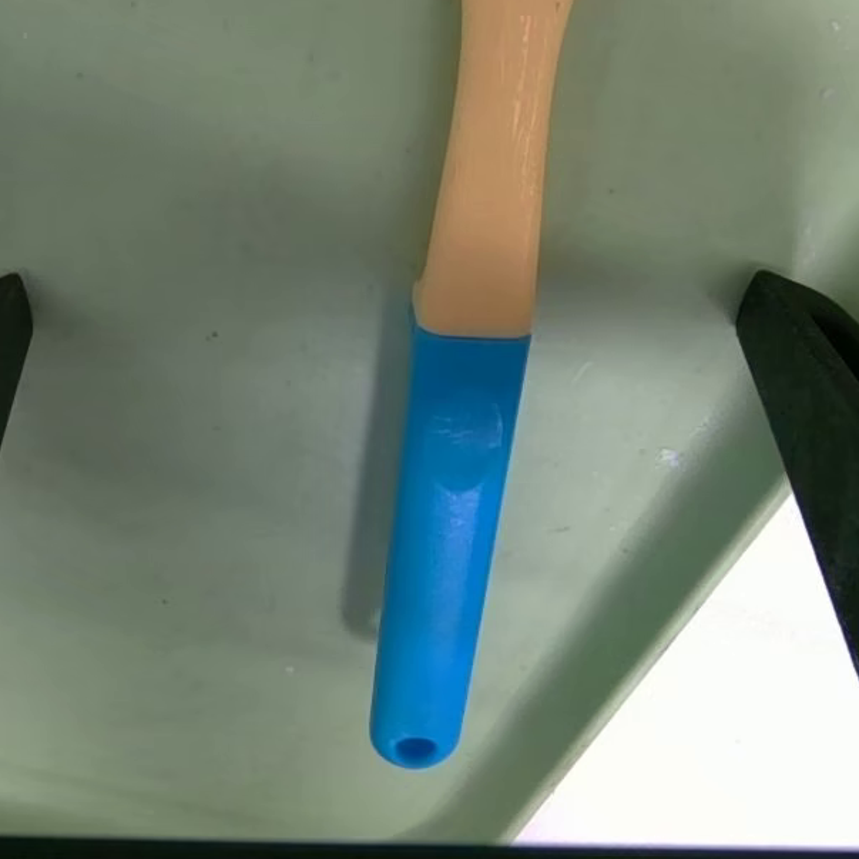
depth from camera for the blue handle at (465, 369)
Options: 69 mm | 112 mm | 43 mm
112 mm
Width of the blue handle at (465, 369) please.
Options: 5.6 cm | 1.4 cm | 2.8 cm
1.4 cm
